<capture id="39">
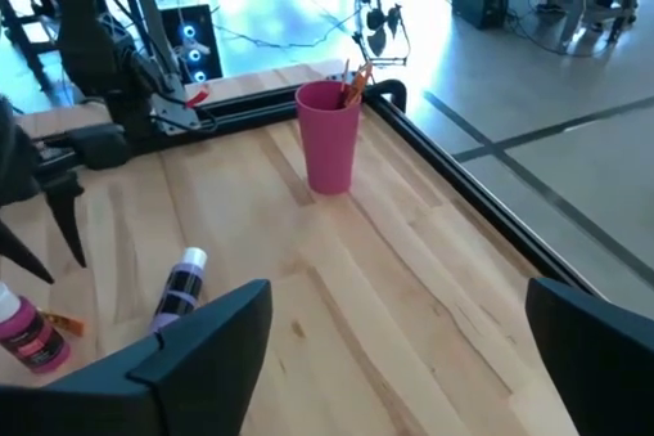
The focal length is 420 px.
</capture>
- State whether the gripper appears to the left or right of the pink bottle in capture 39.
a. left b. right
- b. right
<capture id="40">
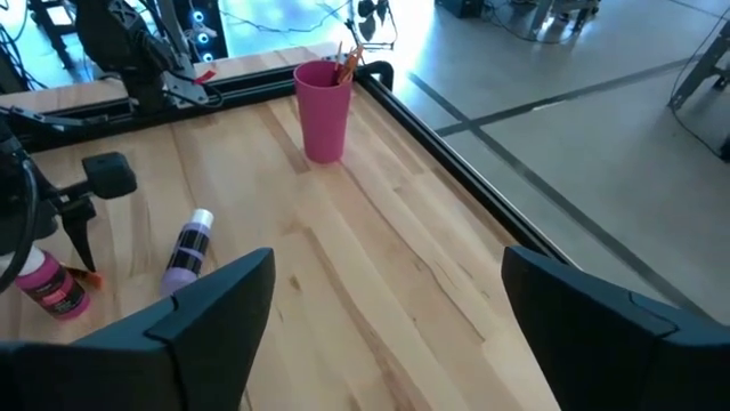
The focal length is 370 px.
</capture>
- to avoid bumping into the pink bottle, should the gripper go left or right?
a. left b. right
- b. right
